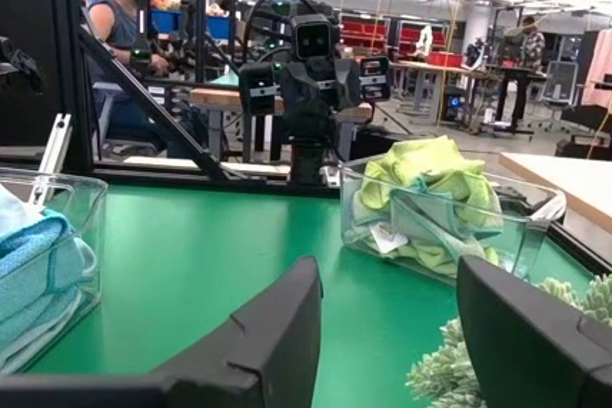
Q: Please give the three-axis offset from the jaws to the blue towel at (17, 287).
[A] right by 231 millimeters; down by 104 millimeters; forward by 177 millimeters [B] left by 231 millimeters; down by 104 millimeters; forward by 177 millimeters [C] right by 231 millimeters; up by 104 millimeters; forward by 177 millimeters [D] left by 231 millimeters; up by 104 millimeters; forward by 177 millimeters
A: [B]
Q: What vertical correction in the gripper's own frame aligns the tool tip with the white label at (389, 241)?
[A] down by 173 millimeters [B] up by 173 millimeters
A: [A]
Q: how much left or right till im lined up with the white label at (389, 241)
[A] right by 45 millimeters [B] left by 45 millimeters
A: [A]
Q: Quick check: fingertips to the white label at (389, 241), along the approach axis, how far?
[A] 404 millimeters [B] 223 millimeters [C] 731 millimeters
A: [A]
